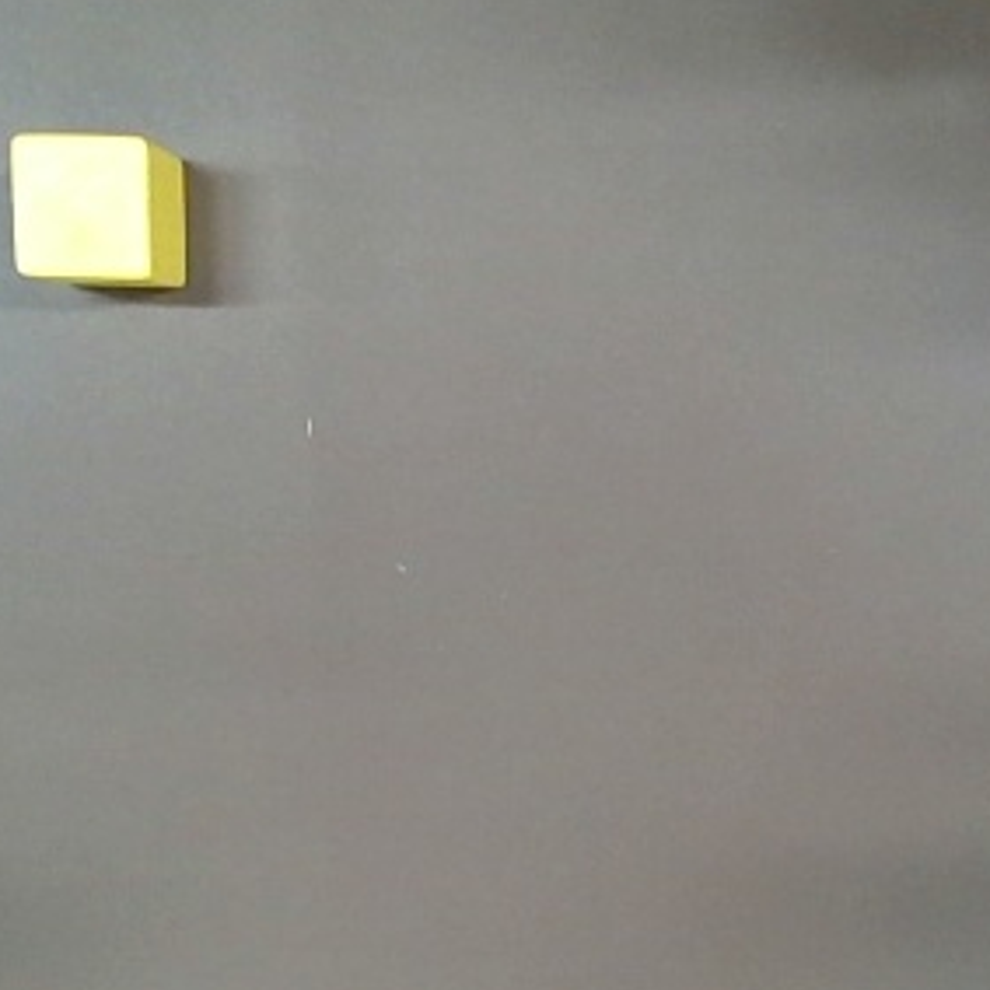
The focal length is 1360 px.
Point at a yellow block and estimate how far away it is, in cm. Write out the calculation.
Position in the image: (96, 194)
Opposite edges: (15, 209), (183, 209)
Size in the image = 183 - 15 = 168 px
True size ≈ 6.0 cm
Depth = focal length · true size / size in the image = 1360 · 6.0 / 168 = 48.6 cm
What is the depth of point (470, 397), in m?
0.54
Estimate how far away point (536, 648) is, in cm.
56.3
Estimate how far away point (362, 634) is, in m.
0.56
